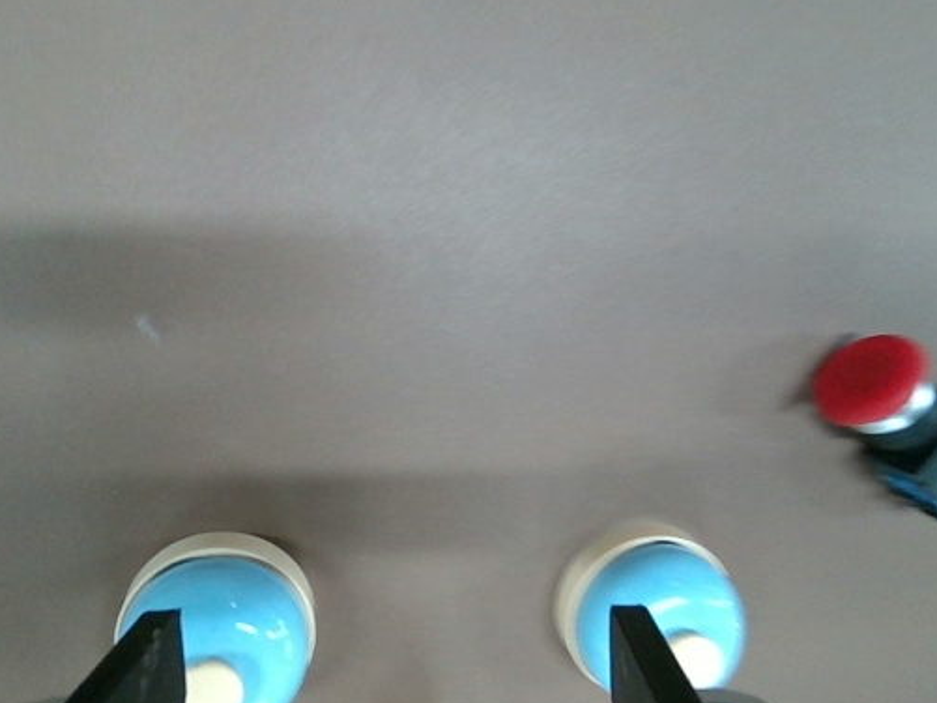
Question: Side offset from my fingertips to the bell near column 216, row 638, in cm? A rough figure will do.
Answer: Roughly 5 centimetres to the left.

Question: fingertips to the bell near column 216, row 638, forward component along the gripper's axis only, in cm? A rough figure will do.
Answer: 4 centimetres or so.

